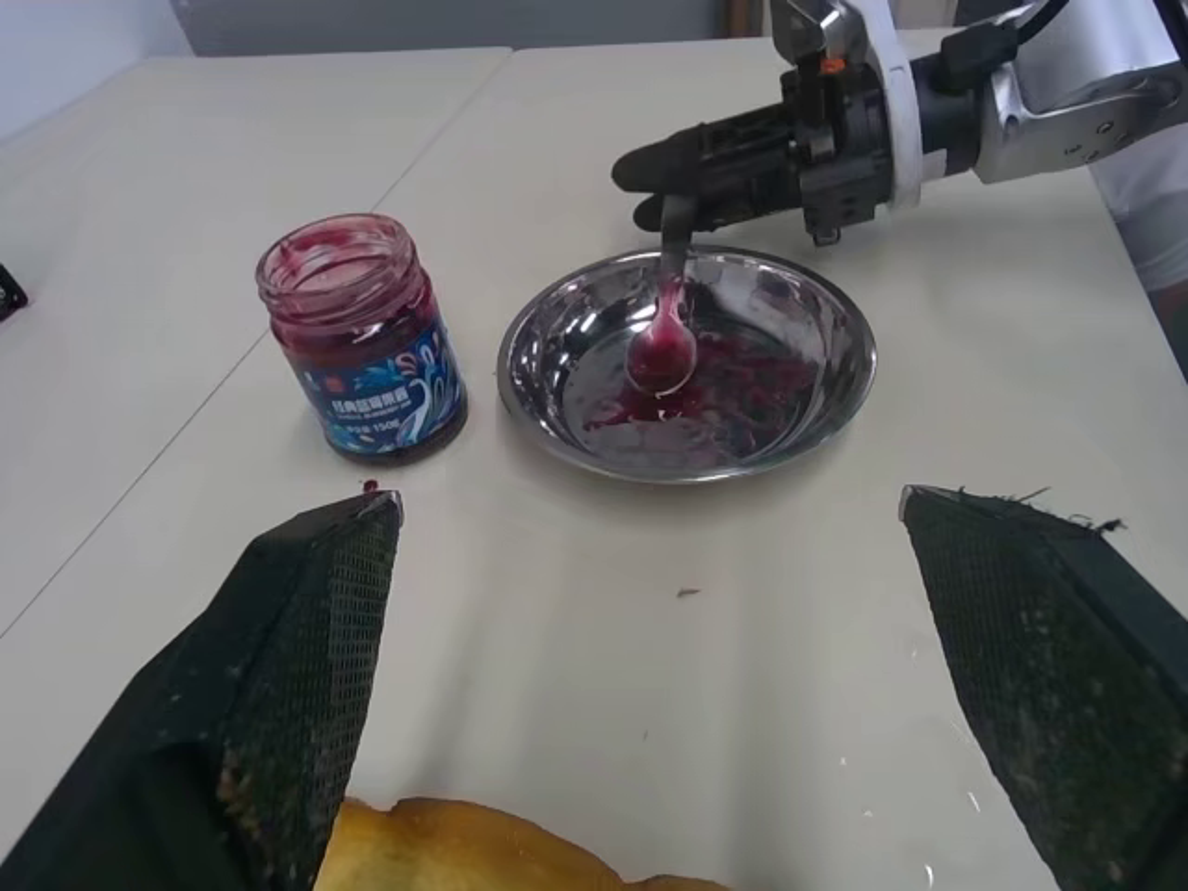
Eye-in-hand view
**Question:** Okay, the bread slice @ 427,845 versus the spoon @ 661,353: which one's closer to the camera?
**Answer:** bread slice

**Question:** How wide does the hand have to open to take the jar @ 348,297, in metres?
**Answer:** 0.053

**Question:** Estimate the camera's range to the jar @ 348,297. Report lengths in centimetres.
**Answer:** 23.3

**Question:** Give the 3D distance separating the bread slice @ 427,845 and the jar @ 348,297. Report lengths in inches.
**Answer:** 6.2

